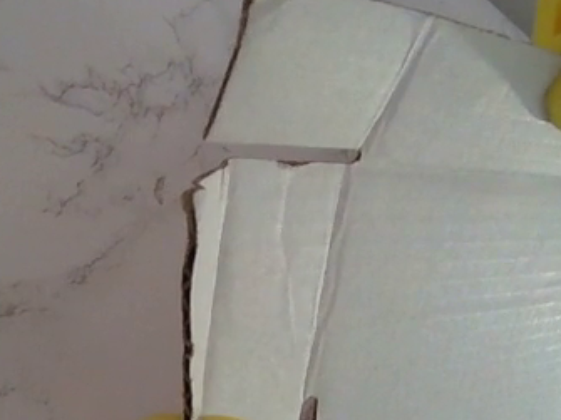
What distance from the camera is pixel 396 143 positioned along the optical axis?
0.118 meters

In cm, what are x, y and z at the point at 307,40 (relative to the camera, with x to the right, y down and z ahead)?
(0.3, -2.3, 9.4)

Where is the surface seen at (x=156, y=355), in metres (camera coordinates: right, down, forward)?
(-0.045, 0.053, 0.234)

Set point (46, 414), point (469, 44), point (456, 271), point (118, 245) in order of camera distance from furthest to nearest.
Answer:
point (118, 245)
point (46, 414)
point (456, 271)
point (469, 44)

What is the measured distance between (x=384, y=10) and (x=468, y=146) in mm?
41

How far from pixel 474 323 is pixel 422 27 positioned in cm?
7.6

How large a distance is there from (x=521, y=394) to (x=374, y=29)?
0.121 m

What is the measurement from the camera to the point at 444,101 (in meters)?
0.119

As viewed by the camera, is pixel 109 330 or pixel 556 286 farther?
pixel 109 330

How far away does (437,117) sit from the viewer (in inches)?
4.76

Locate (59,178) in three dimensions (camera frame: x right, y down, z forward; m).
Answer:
(-0.086, -0.013, 0.247)

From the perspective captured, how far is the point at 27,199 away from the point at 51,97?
0.053 metres

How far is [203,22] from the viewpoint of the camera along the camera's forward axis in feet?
1.153

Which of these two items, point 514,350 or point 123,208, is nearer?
point 514,350

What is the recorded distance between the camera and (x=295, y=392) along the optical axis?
0.118 metres

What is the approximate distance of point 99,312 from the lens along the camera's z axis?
0.229m

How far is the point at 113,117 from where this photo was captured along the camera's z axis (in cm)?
27.9

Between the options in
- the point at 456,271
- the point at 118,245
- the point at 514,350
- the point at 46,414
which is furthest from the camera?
the point at 118,245

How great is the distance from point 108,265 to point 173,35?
14.1cm

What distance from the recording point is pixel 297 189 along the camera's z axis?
10.7 cm

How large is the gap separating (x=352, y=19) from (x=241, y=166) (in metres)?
0.026

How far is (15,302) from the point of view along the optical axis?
0.211m
